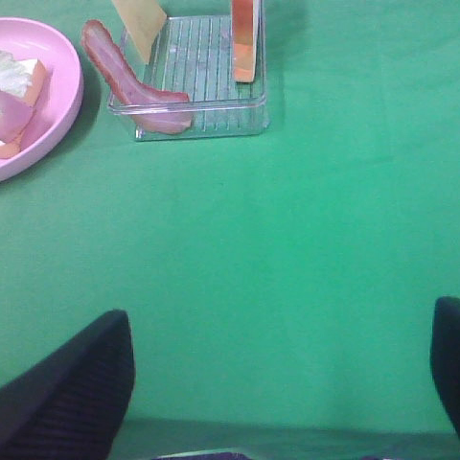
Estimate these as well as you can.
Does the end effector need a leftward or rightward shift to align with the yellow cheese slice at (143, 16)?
Hmm, left.

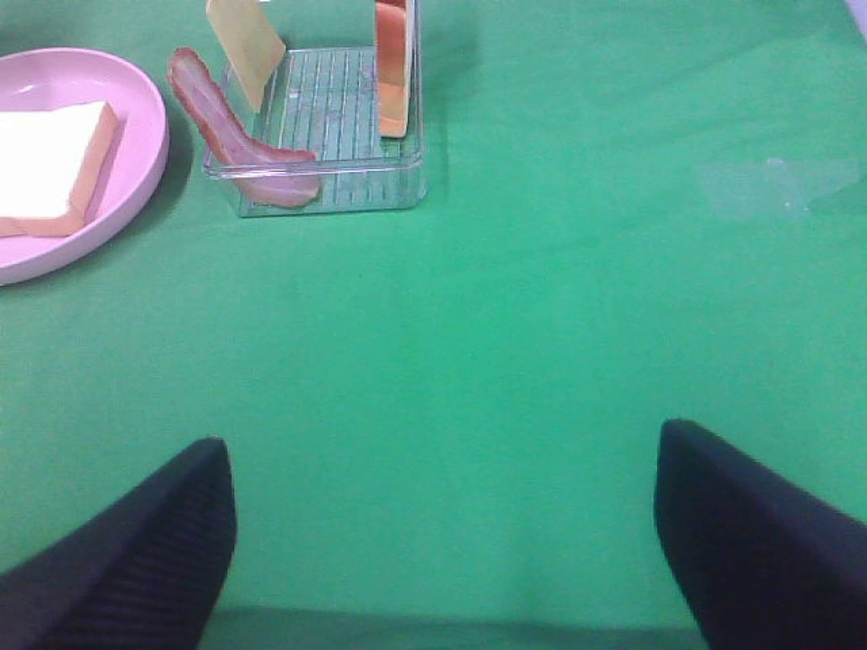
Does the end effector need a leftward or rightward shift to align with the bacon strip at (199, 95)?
Hmm, left.

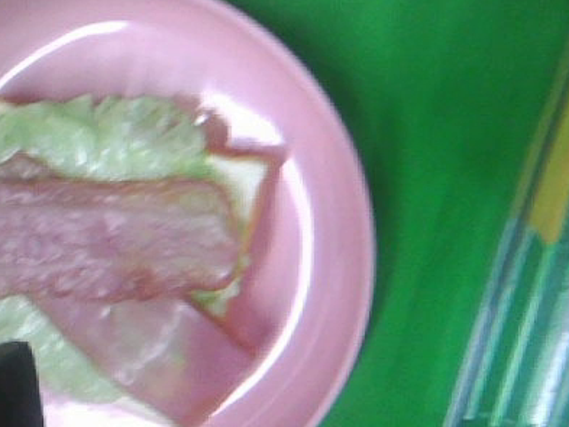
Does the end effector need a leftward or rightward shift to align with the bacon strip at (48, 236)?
Hmm, left.

